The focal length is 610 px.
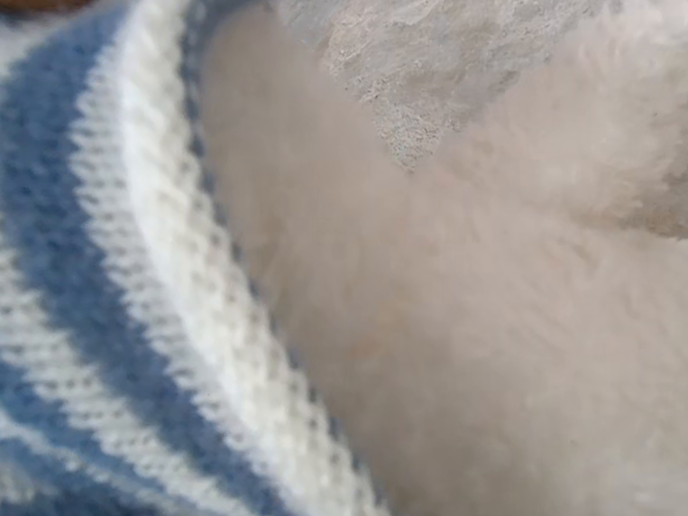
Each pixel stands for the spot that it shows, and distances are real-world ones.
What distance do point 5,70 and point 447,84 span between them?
0.978 feet

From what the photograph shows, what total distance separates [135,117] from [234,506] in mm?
46

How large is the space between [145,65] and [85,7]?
23 mm

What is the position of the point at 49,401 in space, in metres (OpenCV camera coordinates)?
(-0.033, 0.016, 0.079)

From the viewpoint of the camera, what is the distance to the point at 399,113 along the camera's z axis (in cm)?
36.9

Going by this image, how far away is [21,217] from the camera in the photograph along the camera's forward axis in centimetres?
7.6

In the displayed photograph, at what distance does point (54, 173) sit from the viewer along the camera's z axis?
0.248 feet

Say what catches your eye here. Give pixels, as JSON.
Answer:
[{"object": "limb", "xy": [647, 73]}]

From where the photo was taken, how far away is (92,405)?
7.8cm

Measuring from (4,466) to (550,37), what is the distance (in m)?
0.306

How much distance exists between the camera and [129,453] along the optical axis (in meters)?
0.081

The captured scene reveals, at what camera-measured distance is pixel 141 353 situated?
0.250ft

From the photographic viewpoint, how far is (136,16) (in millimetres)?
78

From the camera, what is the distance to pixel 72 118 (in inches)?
3.00

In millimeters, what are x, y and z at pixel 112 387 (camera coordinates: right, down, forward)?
(-26, 14, 78)
